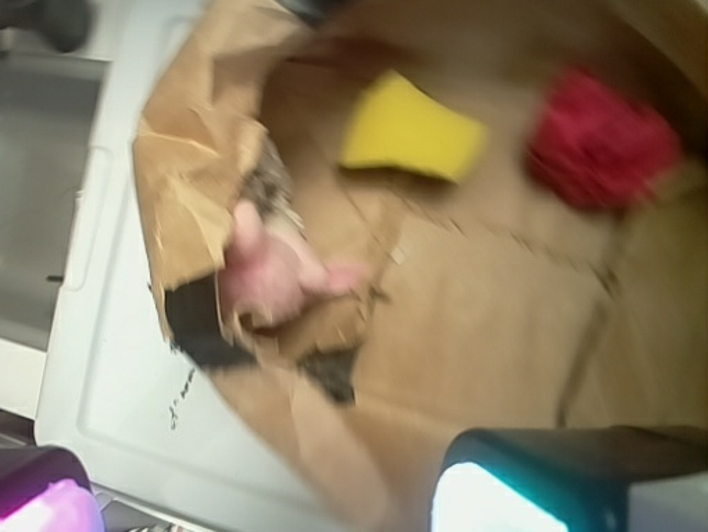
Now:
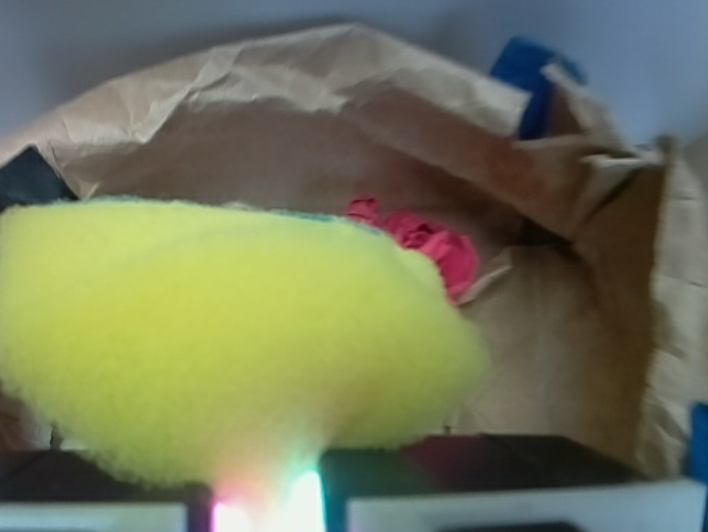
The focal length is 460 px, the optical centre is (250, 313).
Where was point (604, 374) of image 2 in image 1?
out of view
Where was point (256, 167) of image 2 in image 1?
[490, 12]
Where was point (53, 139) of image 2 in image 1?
out of view
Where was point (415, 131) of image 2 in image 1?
[660, 14]
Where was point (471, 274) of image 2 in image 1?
[662, 165]
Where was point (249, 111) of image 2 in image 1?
out of view
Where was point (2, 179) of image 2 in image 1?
out of view
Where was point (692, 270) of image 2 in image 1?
out of view
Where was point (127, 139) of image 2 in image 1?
out of view
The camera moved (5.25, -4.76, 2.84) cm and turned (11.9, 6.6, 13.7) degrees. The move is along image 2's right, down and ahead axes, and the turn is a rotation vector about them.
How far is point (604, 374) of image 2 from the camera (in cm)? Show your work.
In image 1: out of view, so can't triangulate
Estimated depth ≈ 19.4 cm
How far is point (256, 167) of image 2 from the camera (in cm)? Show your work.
In image 1: (490, 12)
Lens distortion: too large to triangulate
Estimated depth ≈ 20.6 cm
